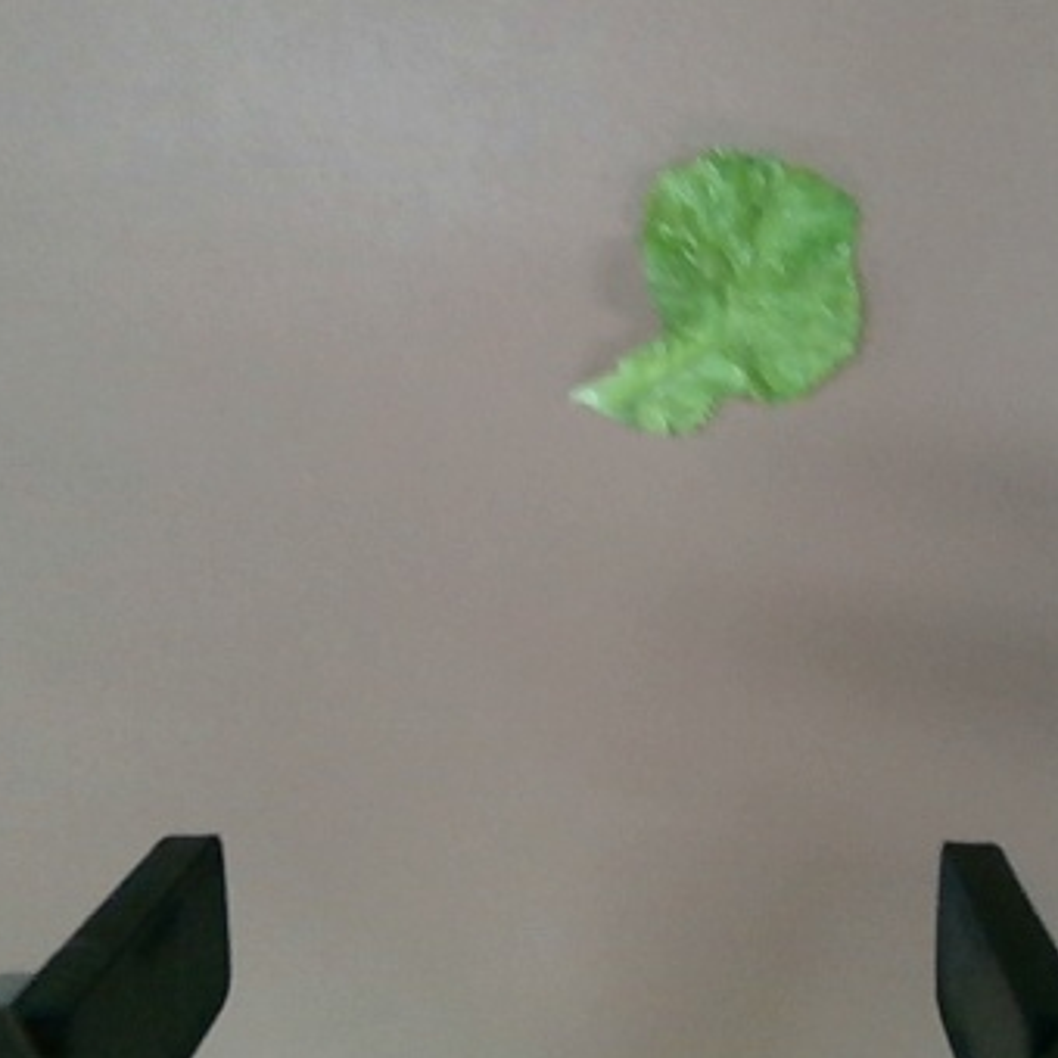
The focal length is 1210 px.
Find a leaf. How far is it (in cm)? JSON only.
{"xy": [748, 241], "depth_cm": 61.0}
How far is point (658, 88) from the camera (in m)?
0.610
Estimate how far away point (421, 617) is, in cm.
66.2
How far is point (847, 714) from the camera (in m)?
0.657
